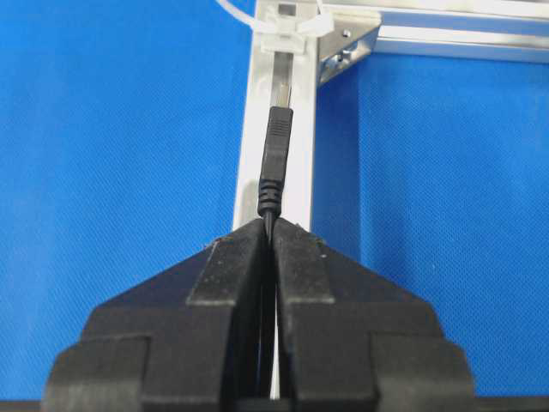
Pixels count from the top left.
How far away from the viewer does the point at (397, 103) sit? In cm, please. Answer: I'd say 26.1 cm.
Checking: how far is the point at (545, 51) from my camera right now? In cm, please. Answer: 26.2 cm, roughly.
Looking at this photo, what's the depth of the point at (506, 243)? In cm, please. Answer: Close to 22.8 cm.
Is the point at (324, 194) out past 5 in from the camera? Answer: Yes.
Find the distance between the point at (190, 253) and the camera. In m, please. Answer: 0.229 m or so.
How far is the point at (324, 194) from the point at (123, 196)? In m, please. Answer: Close to 0.087 m.
